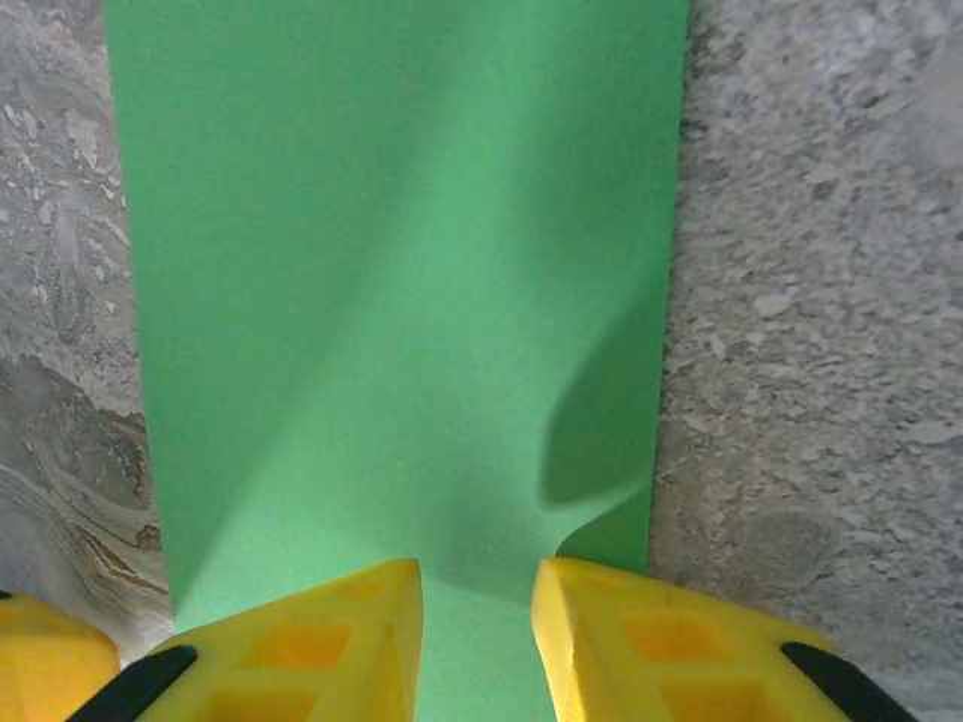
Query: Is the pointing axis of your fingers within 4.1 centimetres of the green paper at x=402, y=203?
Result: no
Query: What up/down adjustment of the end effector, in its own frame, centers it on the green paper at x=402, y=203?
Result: up by 5.6 centimetres
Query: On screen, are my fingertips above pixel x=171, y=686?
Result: yes
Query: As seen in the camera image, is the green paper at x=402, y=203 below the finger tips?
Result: no
